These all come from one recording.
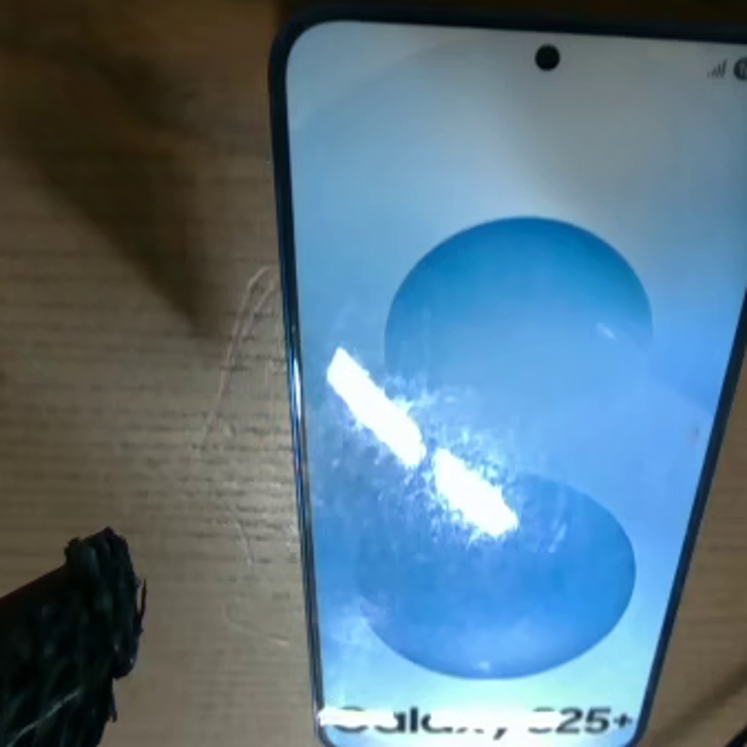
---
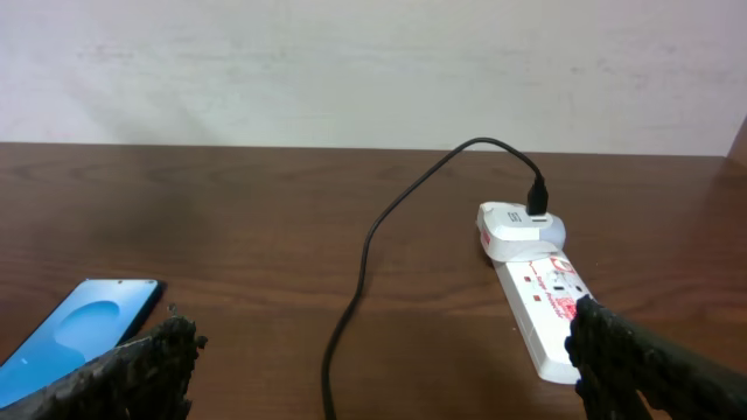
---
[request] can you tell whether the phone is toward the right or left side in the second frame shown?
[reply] left
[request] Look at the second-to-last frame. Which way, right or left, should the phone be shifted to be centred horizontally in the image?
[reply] left
